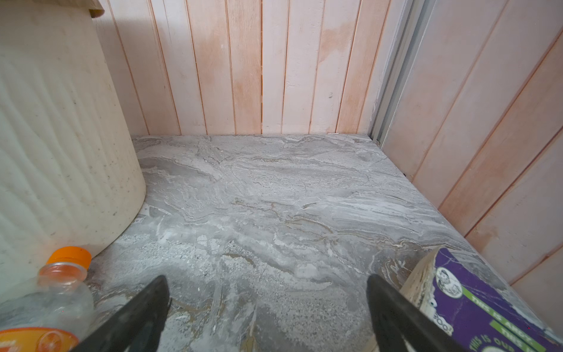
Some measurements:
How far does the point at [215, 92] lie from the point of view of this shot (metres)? about 0.435 metres
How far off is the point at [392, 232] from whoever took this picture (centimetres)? about 26.2 centimetres
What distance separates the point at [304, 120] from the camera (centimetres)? about 49.1 centimetres
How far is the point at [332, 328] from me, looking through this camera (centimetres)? about 17.8 centimetres
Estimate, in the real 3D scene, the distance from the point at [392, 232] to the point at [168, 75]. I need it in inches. about 19.2 inches
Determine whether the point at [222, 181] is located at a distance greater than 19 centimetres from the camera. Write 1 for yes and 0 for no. 1
